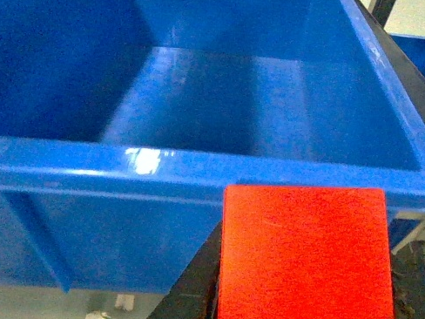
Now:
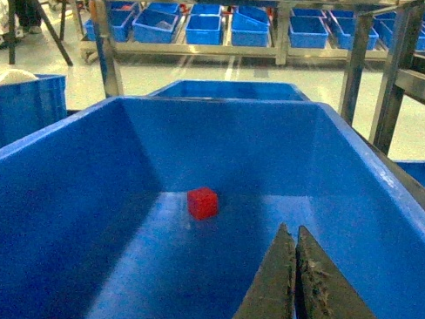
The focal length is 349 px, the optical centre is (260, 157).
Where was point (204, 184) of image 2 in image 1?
[196, 40]
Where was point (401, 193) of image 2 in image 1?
[381, 60]
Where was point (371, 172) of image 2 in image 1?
[358, 37]
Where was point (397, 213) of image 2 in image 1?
[373, 75]
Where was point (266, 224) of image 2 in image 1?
[256, 84]
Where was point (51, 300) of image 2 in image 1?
[61, 135]
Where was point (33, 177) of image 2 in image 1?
[28, 17]
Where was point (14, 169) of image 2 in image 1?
[8, 6]
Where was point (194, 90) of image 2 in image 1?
out of view
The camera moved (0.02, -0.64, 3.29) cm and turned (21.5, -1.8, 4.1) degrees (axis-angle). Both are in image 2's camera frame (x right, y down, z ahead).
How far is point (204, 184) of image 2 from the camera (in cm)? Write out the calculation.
Match in image 1: (196, 40)
Lens distortion: small
Without the rotation = (196, 40) rotated by (-21.5, 1.8, -4.1) degrees = (207, 179)
Shift in y = 179 - 184 = -5 px, too small to triangulate
Depth ~ 61.4 cm
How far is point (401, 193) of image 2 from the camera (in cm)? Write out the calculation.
Match in image 1: (381, 60)
Lens distortion: small
Without the rotation = (381, 60) rotated by (-21.5, 1.8, -4.1) degrees = (386, 185)
Shift in x = 386 - 401 = -15 px
Pixels from centre = 386 - 260 = 126 px
Depth = (focal length * move right - pixels from centre * move ahead) / shift = (349 * 0.02 - 126 * 3.29) / (-15) = (6.98 - 414.54) / (-15) = -407.56 / (-15) = 27.2 cm
